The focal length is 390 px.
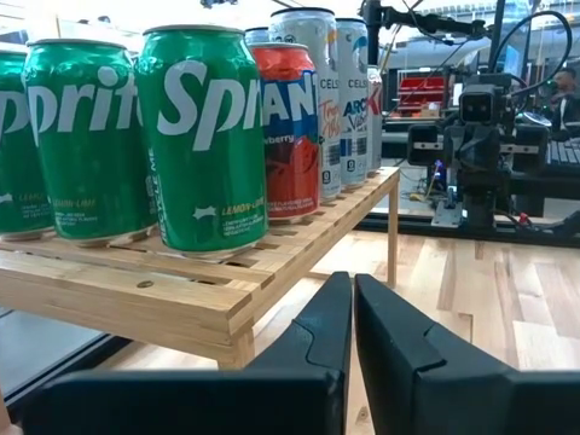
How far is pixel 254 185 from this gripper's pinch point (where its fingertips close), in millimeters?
123

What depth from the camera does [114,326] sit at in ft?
0.68

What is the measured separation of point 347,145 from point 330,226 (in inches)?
4.90

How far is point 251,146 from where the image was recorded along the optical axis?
21.5cm

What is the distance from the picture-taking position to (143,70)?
0.20 meters

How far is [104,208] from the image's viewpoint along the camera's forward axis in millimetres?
244

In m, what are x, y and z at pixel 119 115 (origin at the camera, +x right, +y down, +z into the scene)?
(-0.101, -0.061, 0.239)

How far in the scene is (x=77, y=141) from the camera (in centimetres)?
23.2

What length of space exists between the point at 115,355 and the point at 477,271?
49.9cm

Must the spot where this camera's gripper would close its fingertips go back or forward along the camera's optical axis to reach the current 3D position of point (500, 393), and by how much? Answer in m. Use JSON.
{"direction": "back", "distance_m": 0.073}

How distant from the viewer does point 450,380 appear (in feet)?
0.16

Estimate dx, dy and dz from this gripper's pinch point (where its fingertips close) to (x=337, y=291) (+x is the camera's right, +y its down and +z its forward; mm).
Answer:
(-6, -3, -19)

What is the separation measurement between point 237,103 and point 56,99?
0.11 m

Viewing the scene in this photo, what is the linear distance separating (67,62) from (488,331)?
17.78 inches

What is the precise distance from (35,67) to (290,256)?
175mm

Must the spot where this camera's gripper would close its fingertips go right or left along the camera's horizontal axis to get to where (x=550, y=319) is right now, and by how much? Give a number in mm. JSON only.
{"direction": "right", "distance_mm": 288}

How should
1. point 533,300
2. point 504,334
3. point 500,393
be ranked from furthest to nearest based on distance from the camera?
1. point 533,300
2. point 504,334
3. point 500,393

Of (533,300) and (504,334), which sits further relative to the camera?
(533,300)

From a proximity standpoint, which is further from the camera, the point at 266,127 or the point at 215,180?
the point at 266,127

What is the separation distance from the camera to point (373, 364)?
0.08 meters

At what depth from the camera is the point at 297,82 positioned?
0.26 metres

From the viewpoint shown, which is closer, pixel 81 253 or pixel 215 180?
pixel 215 180

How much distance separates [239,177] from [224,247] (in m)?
0.04

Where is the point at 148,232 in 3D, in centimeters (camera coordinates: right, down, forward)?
(-9.8, 1.1, 27.8)

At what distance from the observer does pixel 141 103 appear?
207 mm

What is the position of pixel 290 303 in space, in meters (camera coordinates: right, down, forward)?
(0.002, 0.115, 0.523)

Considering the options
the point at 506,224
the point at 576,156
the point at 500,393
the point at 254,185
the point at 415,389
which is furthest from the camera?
the point at 576,156
